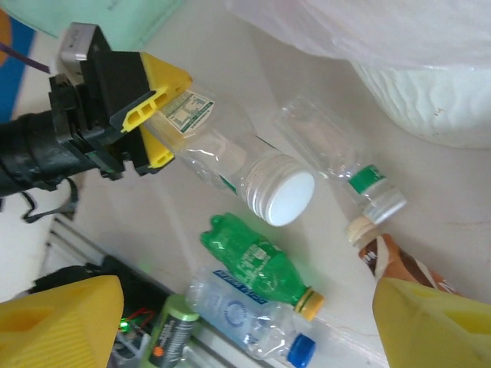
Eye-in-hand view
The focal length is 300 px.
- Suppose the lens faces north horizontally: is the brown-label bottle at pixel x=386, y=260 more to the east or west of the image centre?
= east
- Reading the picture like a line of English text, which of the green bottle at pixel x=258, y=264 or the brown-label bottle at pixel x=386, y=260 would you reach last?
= the brown-label bottle
